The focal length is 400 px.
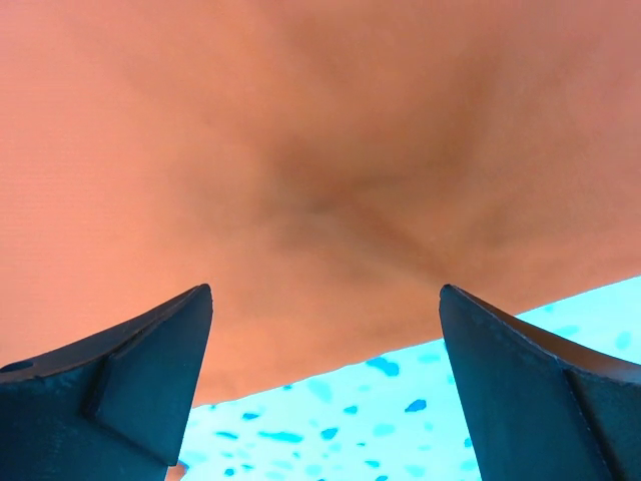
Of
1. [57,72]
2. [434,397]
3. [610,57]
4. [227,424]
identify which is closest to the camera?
[610,57]

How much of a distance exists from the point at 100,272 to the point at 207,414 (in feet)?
0.38

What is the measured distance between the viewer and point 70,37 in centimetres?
14.5

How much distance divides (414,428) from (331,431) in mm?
52

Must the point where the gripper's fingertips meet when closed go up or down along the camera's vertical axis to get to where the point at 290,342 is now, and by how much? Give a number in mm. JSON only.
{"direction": "down", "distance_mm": 33}

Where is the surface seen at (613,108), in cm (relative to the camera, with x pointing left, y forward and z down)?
(-9.7, 13.2, -4.7)

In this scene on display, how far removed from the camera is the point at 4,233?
20.0cm

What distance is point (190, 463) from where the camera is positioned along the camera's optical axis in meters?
0.29

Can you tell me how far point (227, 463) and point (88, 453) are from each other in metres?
0.24

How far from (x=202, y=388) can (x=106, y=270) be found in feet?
0.30

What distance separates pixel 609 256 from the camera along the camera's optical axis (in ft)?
0.52

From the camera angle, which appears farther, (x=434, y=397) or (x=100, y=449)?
(x=434, y=397)

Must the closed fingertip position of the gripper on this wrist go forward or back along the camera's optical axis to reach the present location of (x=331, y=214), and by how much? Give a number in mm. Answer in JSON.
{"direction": "forward", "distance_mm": 19}

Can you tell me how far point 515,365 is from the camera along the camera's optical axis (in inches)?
3.53

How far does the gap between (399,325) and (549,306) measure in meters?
0.07

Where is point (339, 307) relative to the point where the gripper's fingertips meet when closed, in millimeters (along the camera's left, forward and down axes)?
(-7, 44, 12)

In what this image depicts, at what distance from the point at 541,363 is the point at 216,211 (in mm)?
139

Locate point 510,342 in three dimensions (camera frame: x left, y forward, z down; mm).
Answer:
(-43, 92, 22)

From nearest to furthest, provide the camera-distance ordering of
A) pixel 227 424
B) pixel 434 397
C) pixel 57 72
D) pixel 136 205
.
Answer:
pixel 57 72
pixel 136 205
pixel 434 397
pixel 227 424

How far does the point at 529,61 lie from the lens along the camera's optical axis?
128 millimetres

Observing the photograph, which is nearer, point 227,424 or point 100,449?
point 100,449

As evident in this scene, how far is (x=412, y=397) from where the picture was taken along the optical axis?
0.722ft

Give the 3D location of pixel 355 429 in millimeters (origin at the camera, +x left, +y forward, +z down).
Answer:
(-16, 242, 113)

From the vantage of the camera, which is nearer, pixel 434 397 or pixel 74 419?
pixel 74 419

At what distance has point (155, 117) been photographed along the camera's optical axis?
6.16 inches

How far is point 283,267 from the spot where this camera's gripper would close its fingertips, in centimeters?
4.2

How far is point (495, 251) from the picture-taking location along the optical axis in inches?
6.53
